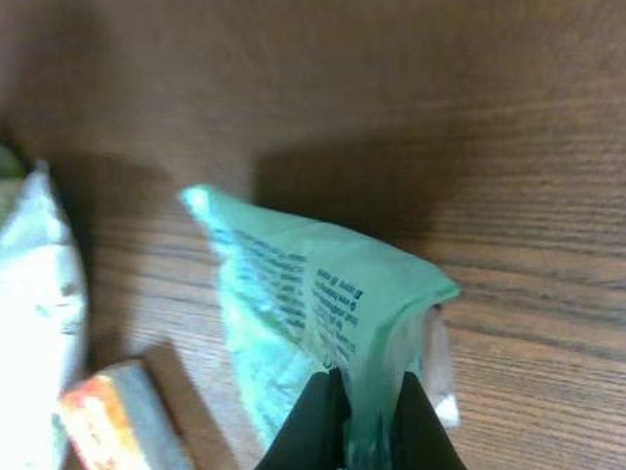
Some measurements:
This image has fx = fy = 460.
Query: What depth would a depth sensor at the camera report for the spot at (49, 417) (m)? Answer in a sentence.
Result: The camera is 0.252m from the spot at (49, 417).
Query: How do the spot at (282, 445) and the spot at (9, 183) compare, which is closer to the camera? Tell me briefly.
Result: The spot at (282, 445), by the look of it.
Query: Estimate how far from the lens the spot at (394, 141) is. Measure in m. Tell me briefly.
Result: Roughly 0.142m.
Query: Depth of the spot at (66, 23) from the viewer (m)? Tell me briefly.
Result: Approximately 0.224m.
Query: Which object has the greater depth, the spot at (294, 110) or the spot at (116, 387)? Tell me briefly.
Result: The spot at (116, 387), I'd say.
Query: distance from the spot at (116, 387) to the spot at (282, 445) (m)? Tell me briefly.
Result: 0.182m
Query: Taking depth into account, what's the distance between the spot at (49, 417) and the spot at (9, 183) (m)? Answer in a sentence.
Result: The distance is about 0.123m.
